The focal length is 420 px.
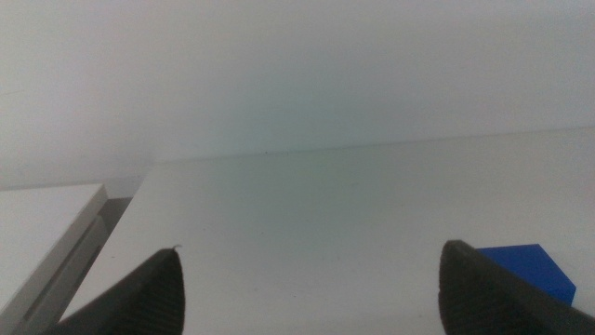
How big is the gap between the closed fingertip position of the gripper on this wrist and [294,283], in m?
0.270

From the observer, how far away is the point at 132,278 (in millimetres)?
98

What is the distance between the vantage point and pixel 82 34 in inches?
22.01

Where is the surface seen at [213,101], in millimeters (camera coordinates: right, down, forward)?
(-127, -97, 605)

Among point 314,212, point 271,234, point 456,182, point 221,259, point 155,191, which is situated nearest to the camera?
point 221,259

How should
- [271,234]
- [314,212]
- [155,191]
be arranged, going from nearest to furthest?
[271,234] < [314,212] < [155,191]

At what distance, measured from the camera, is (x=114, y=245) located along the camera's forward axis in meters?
0.457

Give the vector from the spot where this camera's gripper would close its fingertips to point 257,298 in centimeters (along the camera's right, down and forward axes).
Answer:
(-4.2, 8.3, 24.6)

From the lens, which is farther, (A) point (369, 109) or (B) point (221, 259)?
(A) point (369, 109)

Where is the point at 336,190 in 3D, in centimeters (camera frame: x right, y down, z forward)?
(4.2, 2.6, 52.3)

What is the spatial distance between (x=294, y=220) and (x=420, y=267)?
0.488 feet

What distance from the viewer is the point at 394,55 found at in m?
0.584

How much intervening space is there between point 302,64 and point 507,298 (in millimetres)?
531

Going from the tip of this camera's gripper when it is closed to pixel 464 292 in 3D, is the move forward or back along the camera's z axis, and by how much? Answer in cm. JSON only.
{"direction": "back", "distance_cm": 1.7}

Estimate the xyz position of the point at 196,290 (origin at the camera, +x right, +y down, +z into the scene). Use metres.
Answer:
(-0.095, 0.109, 0.379)

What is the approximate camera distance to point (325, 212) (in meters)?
0.478

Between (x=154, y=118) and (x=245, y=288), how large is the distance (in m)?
0.338

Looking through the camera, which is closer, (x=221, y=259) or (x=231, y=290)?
(x=231, y=290)

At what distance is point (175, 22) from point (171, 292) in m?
0.519

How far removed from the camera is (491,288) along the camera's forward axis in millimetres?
89

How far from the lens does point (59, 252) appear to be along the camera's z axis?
453mm

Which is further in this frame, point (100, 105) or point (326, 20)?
point (100, 105)

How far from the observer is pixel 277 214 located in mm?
483

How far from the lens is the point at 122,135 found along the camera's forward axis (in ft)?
2.044

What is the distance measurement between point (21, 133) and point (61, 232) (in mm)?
235

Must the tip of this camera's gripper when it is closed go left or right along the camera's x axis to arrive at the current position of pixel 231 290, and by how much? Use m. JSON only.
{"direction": "left", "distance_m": 0.066}
